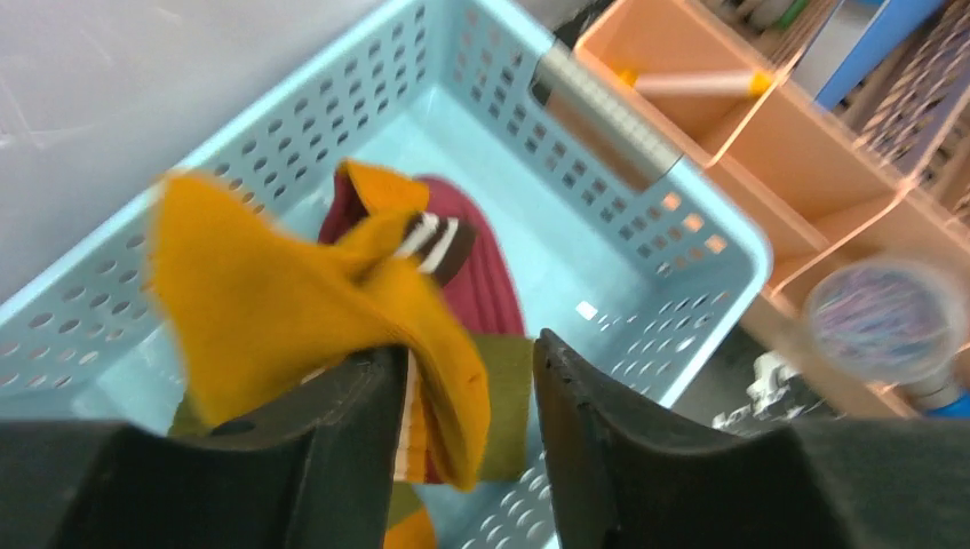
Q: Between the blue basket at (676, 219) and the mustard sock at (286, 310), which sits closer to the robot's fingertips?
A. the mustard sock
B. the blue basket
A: A
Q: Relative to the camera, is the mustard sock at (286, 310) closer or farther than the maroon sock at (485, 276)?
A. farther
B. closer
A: B
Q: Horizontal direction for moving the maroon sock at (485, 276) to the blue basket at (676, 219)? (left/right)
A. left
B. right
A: B
